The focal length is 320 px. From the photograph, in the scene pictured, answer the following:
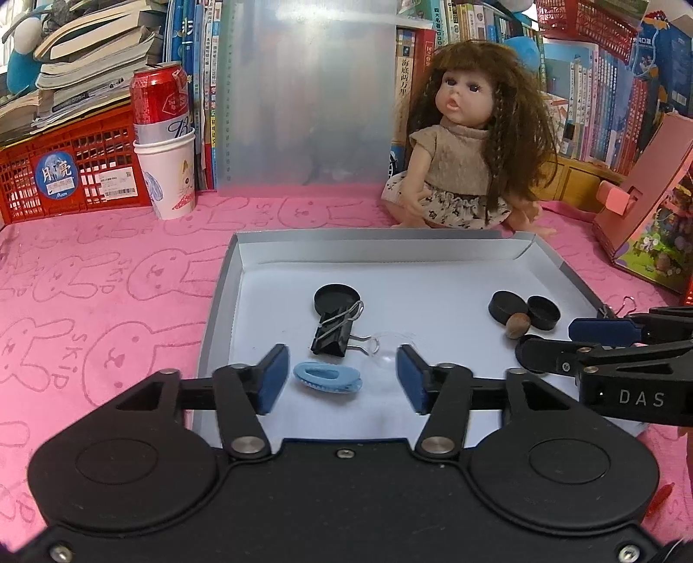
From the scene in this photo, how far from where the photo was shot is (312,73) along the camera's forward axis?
35.0 cm

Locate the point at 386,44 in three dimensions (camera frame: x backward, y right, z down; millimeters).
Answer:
(-334, 52, -290)

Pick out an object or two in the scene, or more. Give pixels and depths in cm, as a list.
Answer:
- tray (455, 236): 29.0 cm

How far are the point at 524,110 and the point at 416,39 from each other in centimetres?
17.5

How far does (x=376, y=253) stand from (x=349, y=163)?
0.18 m

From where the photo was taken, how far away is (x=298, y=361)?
19.7cm

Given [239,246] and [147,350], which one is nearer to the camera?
[147,350]

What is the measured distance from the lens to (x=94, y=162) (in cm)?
33.1

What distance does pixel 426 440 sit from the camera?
0.06 m

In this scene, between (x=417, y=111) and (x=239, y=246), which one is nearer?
(x=239, y=246)

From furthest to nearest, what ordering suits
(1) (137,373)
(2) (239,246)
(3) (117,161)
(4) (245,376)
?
(3) (117,161) → (2) (239,246) → (1) (137,373) → (4) (245,376)

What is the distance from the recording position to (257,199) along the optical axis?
15.41 inches

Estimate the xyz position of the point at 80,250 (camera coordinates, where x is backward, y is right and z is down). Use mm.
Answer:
(-283, -309, -27)

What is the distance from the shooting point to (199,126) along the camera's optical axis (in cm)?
35.3

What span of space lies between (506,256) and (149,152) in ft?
1.30

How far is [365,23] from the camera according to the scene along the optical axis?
319 millimetres

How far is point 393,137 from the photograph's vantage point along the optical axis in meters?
0.39

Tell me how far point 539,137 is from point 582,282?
16.1 centimetres
